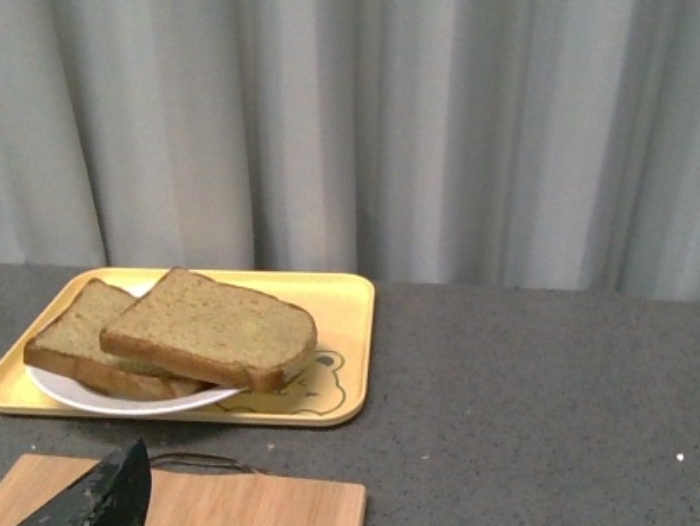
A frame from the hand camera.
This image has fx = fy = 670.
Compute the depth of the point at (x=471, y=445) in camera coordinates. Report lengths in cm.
About 48.6 cm
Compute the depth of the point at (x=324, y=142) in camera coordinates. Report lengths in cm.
About 65.7 cm
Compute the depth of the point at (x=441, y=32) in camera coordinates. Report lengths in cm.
About 61.6 cm
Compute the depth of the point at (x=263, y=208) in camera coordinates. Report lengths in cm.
About 72.4 cm
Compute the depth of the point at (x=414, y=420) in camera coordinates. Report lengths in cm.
About 51.3 cm
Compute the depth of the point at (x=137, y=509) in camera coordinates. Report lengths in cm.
About 9.2 cm
